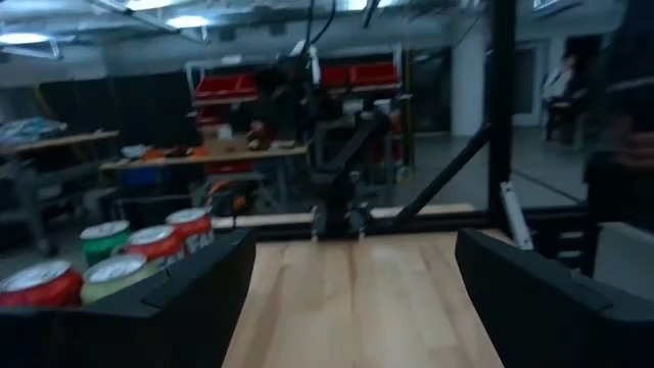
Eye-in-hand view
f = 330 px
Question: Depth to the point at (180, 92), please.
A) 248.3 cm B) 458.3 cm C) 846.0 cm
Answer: B)

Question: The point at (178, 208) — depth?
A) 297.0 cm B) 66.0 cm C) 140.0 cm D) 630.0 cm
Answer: A)

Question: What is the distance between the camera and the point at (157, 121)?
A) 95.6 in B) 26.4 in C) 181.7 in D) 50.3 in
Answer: C)

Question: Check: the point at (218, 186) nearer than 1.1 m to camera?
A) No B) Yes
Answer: A)

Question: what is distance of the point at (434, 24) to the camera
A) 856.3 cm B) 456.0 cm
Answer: B)

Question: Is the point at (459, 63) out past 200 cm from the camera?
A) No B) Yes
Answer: B)

